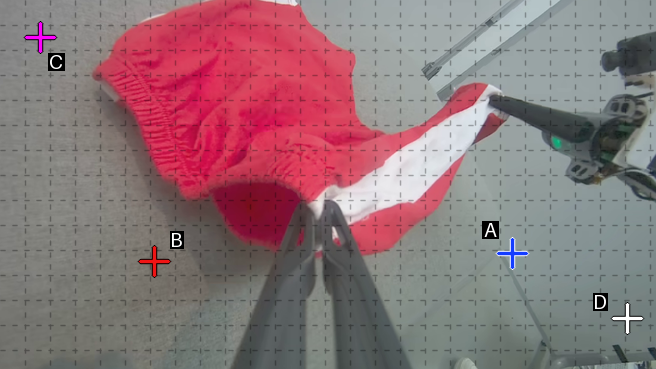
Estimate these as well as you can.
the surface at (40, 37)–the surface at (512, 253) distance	129 centimeters
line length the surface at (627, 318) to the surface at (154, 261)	133 centimeters
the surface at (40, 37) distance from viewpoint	16 centimeters
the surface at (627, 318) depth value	88 centimeters
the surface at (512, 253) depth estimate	107 centimeters
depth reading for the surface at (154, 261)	16 centimeters
